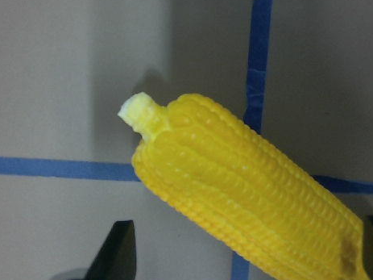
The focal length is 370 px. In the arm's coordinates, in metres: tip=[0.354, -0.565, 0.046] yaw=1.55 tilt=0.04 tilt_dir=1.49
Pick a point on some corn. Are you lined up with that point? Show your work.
Corn: at (247, 188)
Where the gripper would land: (245, 220)
Offset right in the image ≈ 0.002 m
Offset up in the image ≈ 0.015 m
Image right, in the arm's axes = (cos(yaw), sin(yaw)) = (cos(1.55), sin(1.55)) = (0.021, 1.000)
Image up, in the arm's axes = (-sin(yaw), cos(yaw)) = (-1.000, 0.021)
Move = offset right * image right + offset up * image up = 0.002 * (0.021, 1.000) + 0.015 * (-1.000, 0.021) = (-0.015, 0.002) m
New position = tip + move = (0.354, -0.565) + (-0.015, 0.002) = (0.339, -0.563) m
Length of the move = sqrt((-0.015)^2 + 0.002^2) = 0.015 m
Lined up (within 0.02 m)? 0.015 < 0.02, so yes
